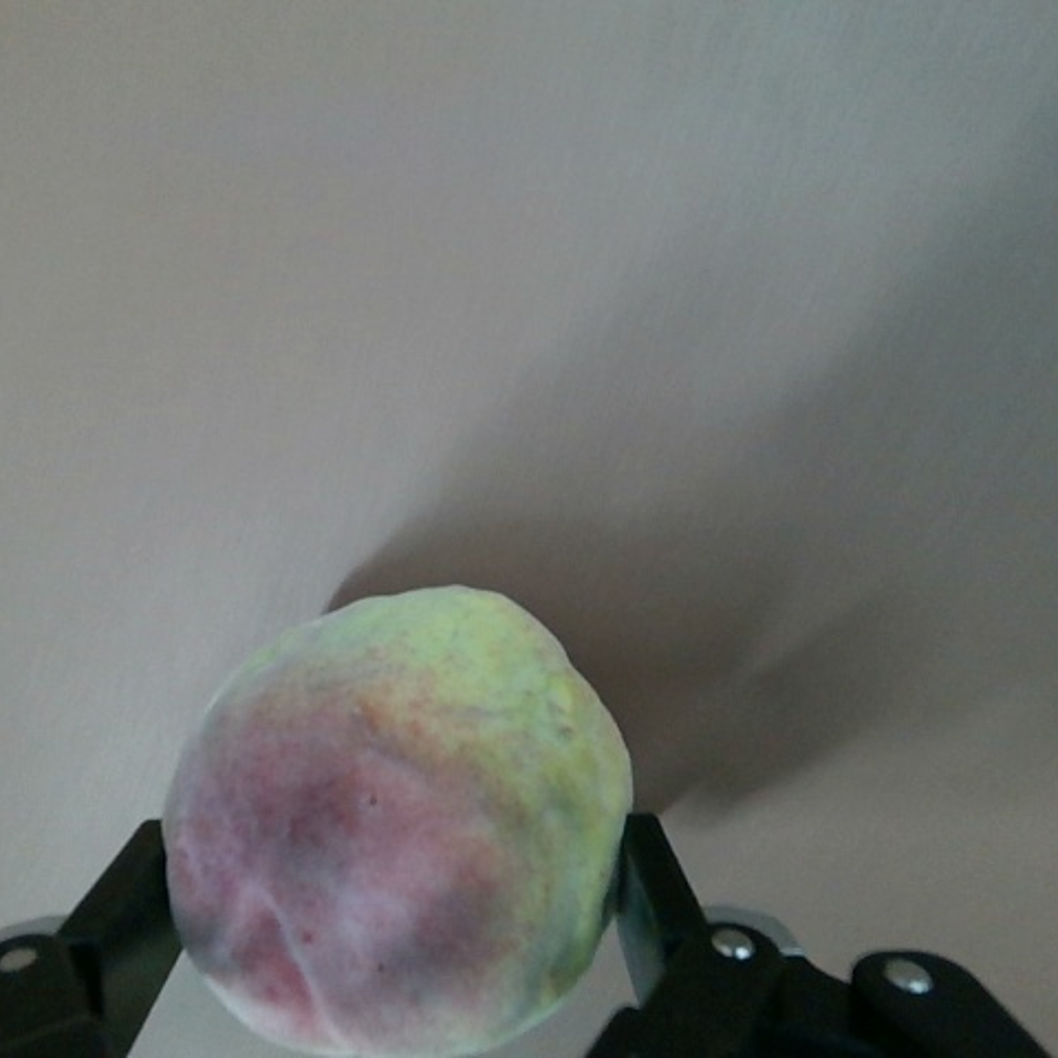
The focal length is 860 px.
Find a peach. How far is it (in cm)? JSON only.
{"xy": [400, 794], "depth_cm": 11.7}
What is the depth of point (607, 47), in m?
0.146
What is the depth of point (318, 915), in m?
0.117
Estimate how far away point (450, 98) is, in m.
0.154
